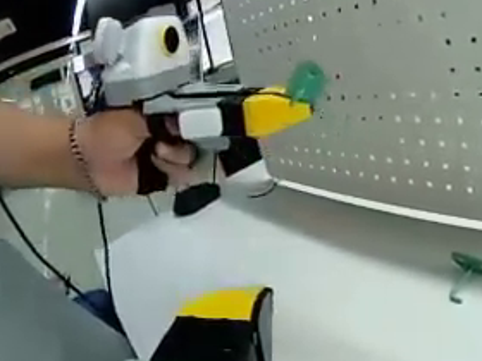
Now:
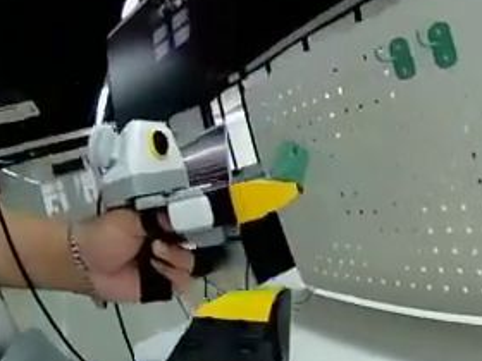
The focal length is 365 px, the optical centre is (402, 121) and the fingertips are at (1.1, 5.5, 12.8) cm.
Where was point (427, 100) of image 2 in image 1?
out of view
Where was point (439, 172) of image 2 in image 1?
[414, 63]
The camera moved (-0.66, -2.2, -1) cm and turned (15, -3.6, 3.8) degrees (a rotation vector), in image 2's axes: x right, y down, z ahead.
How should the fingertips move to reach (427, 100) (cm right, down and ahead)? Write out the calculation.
Same point in image 1: out of view, so can't triangulate
Depth by eye ≈ 36.8 cm
Right of the camera = (x - centre x) · depth / focal length = (427 - 402) · 36.8 / 365 = 2.5 cm
Down from the camera = (y - centre y) · depth / focal length = (100 - 121) · 36.8 / 365 = -2.1 cm
Offset = (right, down, depth) - fingertips = (2.5, -2.1, 36.8) - (1.1, 5.5, 12.8) = (1.4, -7.6, 24.0) cm
Between the fingers? no
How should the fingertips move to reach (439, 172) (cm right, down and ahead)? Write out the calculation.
Same point in image 1: (414, 63)
Lens distortion: too large to triangulate
Depth by eye ≈ 37.5 cm
Right of the camera = (x - centre x) · depth / focal length = (439 - 402) · 37.5 / 365 = 3.8 cm
Down from the camera = (y - centre y) · depth / focal length = (172 - 121) · 37.5 / 365 = 5.2 cm
Offset = (right, down, depth) - fingertips = (3.8, 5.2, 37.5) - (1.1, 5.5, 12.8) = (2.7, -0.3, 24.7) cm
Between the fingers? no
